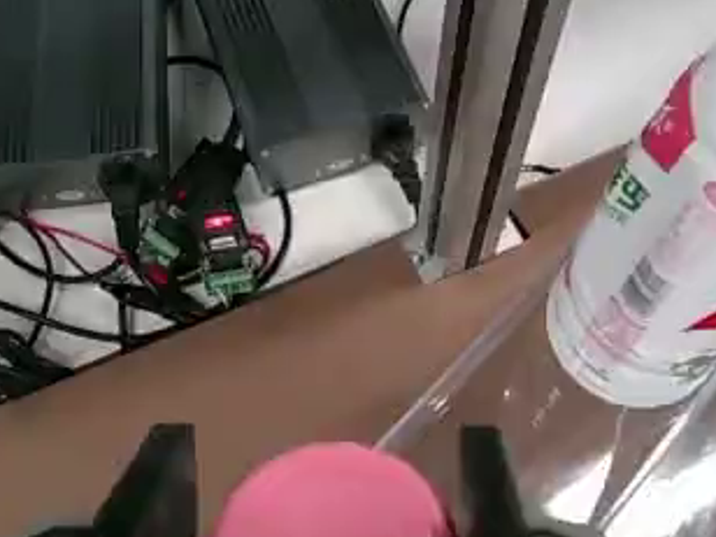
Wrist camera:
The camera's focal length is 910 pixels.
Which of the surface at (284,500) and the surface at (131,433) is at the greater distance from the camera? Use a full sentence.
Of the surface at (284,500) and the surface at (131,433), the more distant from the viewpoint is the surface at (131,433).
